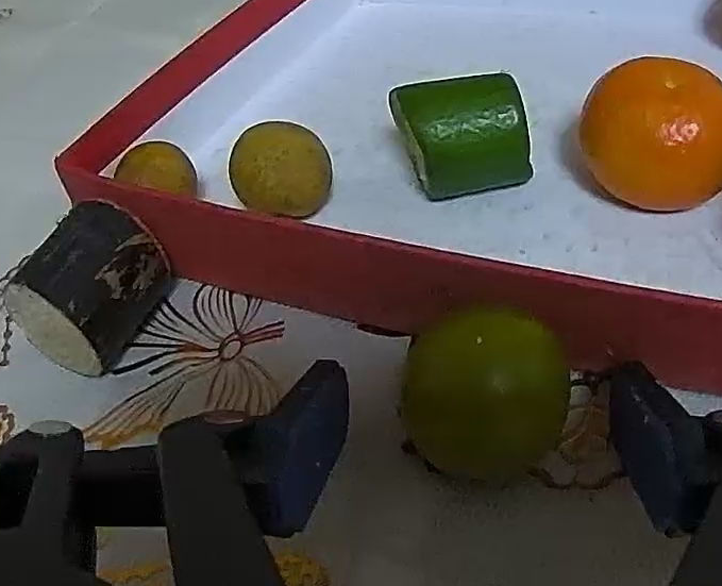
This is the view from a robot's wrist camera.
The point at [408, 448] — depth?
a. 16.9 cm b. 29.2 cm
a

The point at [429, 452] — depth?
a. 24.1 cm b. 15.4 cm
b

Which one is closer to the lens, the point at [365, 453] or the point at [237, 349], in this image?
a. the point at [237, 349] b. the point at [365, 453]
b

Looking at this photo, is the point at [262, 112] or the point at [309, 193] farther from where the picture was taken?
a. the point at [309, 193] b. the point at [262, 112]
b

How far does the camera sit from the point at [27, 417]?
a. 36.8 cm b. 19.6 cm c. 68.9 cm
b

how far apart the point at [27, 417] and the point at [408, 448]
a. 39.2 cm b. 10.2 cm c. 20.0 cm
b

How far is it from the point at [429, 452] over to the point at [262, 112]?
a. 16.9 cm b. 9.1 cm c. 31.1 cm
a

